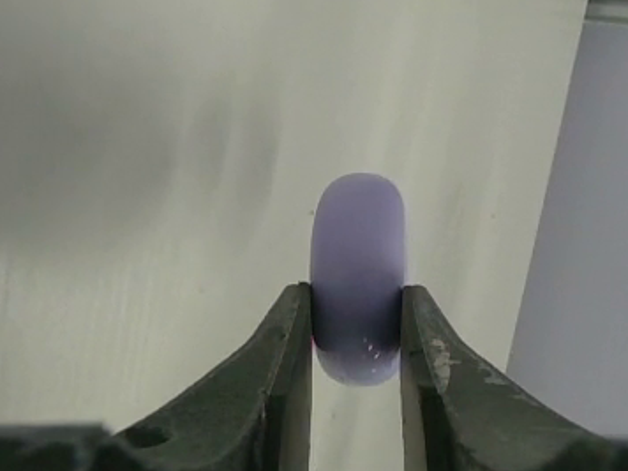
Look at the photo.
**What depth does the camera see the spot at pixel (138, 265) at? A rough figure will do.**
18 cm.

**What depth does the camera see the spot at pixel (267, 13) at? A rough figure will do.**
20 cm.

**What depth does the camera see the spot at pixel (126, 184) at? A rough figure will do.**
16 cm.

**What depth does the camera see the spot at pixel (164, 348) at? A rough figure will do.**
19 cm.

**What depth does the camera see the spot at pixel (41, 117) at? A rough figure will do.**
14 cm.

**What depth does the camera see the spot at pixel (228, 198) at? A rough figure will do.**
20 cm.

